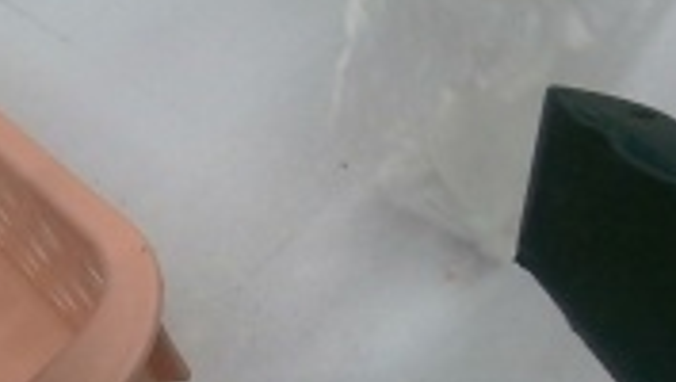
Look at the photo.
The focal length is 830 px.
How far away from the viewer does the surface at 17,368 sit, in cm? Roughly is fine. It's about 19 cm away.
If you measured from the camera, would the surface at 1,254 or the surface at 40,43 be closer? That's the surface at 1,254.
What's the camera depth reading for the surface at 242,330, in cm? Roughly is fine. Estimated at 19 cm.
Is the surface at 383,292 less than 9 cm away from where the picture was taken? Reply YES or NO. NO
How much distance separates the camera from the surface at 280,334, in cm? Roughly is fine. Approximately 19 cm.
